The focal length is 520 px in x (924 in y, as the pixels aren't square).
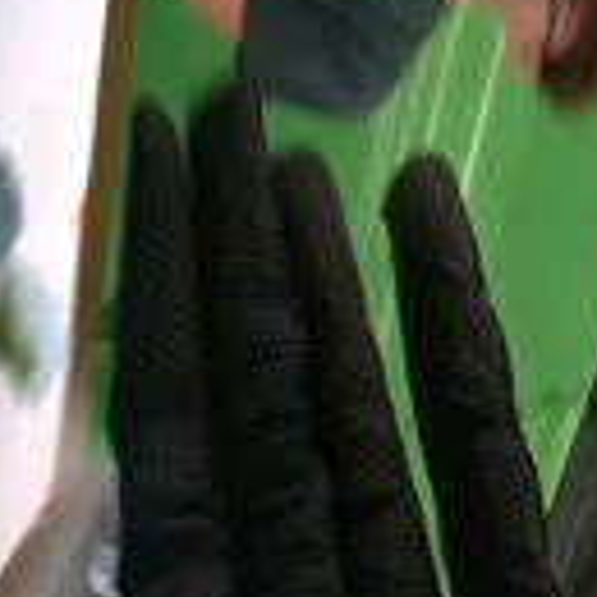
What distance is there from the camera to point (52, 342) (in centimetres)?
31.0

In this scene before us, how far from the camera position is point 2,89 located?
0.284 meters

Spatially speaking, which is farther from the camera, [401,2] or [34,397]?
[401,2]

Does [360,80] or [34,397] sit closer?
[34,397]

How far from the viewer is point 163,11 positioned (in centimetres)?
135.8

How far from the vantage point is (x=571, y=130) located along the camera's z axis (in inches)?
52.03

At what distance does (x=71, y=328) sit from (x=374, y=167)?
1.032 m

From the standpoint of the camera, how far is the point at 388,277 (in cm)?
139.9

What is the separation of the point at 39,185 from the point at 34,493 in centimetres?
14.3

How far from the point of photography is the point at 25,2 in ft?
0.948

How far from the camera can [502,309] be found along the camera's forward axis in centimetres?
140.1

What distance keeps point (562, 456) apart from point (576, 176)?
1.536ft

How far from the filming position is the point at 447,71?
4.304 ft

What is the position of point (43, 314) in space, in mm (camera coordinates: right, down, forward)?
(-141, 6, 309)

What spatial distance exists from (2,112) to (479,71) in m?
1.224

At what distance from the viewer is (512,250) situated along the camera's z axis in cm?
137.5

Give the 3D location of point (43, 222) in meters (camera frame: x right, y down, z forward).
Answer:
(-0.156, -0.025, 0.345)

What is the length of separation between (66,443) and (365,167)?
1016 millimetres

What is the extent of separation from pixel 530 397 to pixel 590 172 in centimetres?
38.6

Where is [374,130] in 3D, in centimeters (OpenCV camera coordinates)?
(19.8, -24.1, 134.2)
